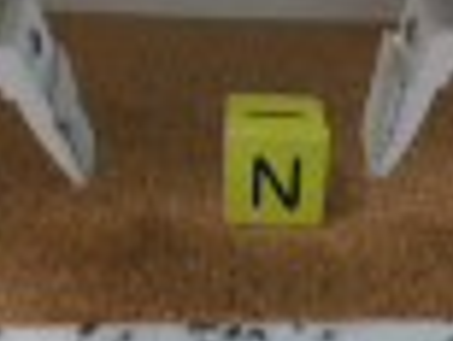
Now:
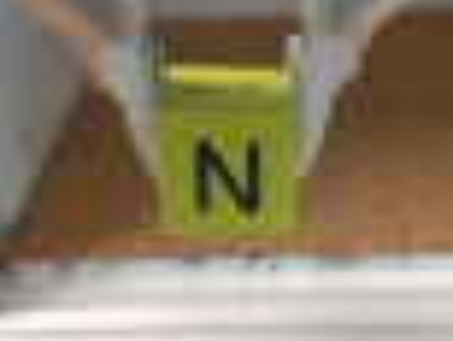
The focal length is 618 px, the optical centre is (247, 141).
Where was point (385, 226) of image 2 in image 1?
[308, 275]
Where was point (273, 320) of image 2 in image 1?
out of view
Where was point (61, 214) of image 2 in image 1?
out of view
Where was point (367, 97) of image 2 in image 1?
hidden
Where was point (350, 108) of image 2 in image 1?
hidden
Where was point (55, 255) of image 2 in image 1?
out of view
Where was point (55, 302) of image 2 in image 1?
out of view
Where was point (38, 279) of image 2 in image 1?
out of view
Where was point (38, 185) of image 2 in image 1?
out of view
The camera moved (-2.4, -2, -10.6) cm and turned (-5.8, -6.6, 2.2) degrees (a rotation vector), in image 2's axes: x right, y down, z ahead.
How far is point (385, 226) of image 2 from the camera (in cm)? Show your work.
Same point in image 1: (308, 275)
Lens distortion: small
Without the rotation = (308, 275) rotated by (5.8, 6.6, -2.2) degrees = (383, 209)
Disparity in y = 209 − 226 = -17 px
Pixels from centre = 209 − 141 = 68 px
Depth = (focal length × move down − pixels from centre × move ahead) ÷ disparity = (618 × (-2) − 68 × (-10.6)) ÷ (-17) = (-1236 − (-720.8)) ÷ (-17) = -515.2 ÷ (-17) = 30.3 cm
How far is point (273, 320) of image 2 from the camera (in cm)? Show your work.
Same point in image 1: out of view, so can't triangulate
Depth ≈ 27.8 cm
